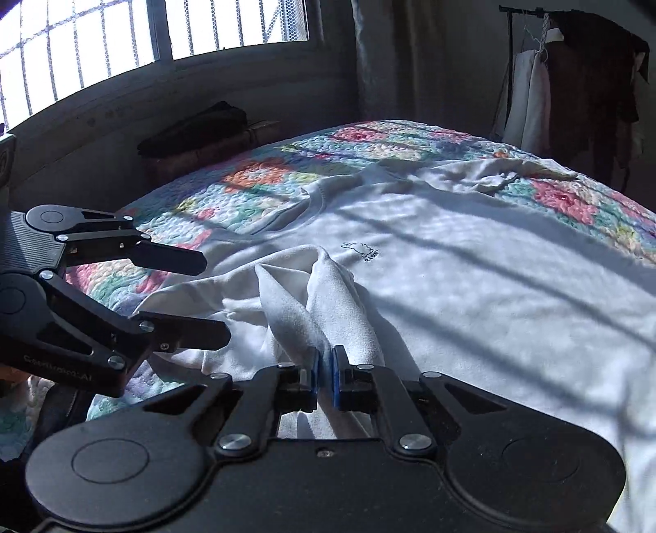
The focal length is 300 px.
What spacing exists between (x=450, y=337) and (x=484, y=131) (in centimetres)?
128.6

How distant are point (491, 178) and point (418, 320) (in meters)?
0.415

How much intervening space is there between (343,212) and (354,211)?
1.5cm

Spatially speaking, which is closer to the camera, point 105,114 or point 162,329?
point 162,329

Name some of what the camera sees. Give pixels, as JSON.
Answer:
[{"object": "clothes rack", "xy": [574, 82]}, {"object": "barred window", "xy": [143, 41]}]

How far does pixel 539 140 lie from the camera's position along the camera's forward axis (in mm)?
765

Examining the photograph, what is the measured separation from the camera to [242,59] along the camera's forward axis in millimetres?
906

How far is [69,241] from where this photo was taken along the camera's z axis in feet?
0.418

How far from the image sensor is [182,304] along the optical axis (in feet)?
0.817

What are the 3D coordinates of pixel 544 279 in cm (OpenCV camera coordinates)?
(25.4, -0.7, 28.7)

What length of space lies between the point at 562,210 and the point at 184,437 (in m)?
0.592

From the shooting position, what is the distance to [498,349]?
234 millimetres

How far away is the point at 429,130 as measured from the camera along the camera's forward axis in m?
0.821

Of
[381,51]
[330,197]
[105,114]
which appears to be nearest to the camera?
[330,197]

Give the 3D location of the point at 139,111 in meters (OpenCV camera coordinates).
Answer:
(-0.614, -0.576, 0.758)

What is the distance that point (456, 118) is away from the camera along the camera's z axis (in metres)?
1.176

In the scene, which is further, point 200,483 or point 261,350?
point 261,350

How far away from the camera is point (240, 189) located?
0.566 meters
